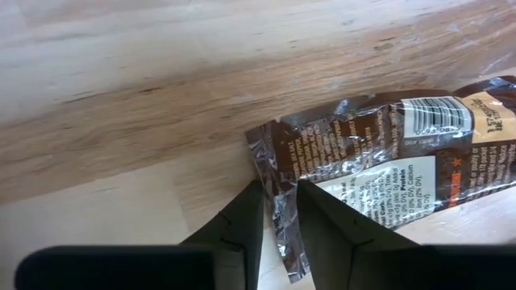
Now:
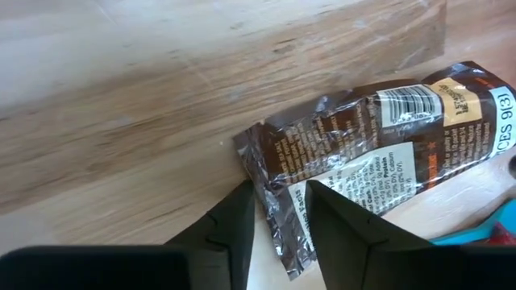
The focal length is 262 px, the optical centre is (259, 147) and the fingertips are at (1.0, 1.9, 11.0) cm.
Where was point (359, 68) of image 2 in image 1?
[445, 70]
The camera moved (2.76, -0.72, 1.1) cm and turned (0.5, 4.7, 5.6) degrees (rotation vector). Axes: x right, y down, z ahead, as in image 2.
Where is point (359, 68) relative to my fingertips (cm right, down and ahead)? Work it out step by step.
Match in image 1: (445, 70)
Lens distortion: small
With the camera's turn undone = (445, 70) rotated by (-0.5, -4.7, -5.6) degrees = (406, 61)
Shift in x = 406 − 359 = 47 px
Pixels from centre = 406 − 259 = 147 px
Depth = (focal length × move right − pixels from centre × move ahead) / shift = (262 × 2.76 − 147 × 1.1) / 47 = (723.12 − 161.7) / 47 = 561.42 / 47 = 11.9 cm
Right of the camera = (x − centre x) × depth / focal length = (359 − 259) × 11.9 / 262 = 4.5 cm
Down from the camera = (y − centre y) × depth / focal length = (68 − 147) × 11.9 / 262 = -3.6 cm
From the fingertips = (right, down, depth) − fingertips = (4.5, -3.6, 11.9) − (1.0, 1.9, 11.0) = (3.5, -5.5, 0.9) cm
Between the fingers? no
